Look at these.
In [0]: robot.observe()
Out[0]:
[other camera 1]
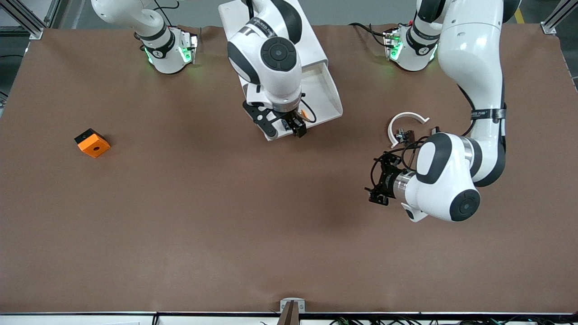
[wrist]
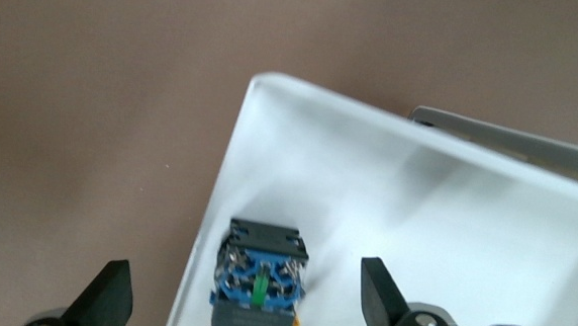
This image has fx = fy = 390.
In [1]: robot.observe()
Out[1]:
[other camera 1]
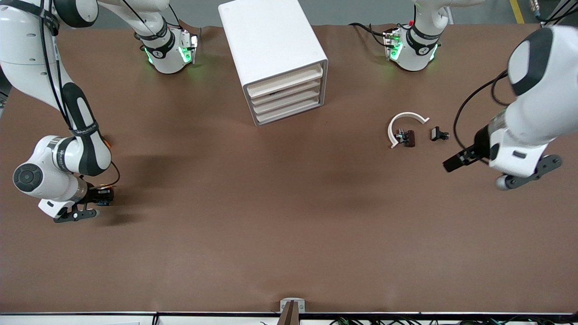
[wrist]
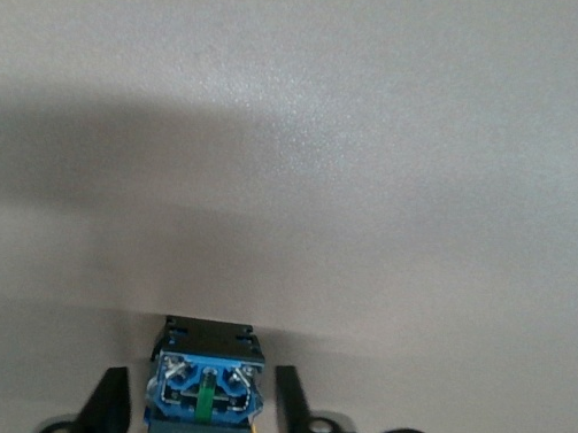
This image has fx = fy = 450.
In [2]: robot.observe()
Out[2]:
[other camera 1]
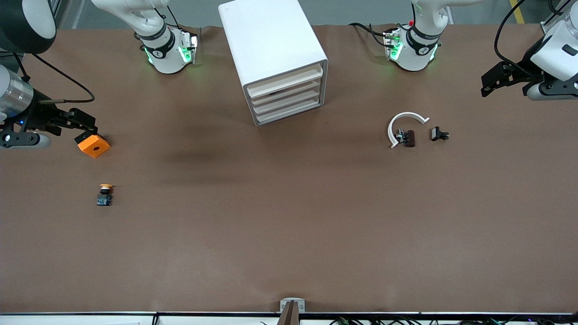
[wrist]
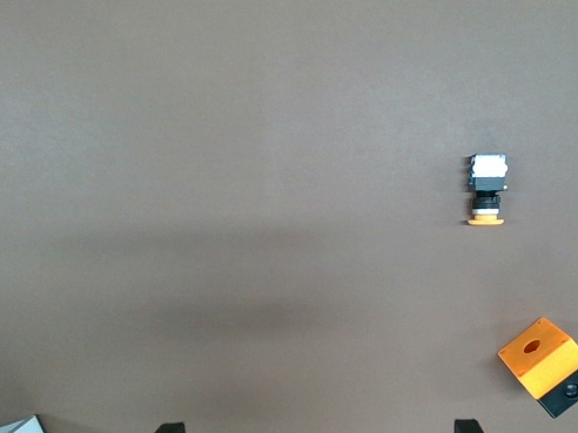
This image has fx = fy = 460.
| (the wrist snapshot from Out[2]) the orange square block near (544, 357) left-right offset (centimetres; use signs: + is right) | 22.2 |
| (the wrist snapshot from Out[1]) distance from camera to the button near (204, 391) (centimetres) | 13.6 |
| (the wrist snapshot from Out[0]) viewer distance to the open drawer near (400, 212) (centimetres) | 18.5 |
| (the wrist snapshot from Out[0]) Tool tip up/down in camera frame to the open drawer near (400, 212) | up |
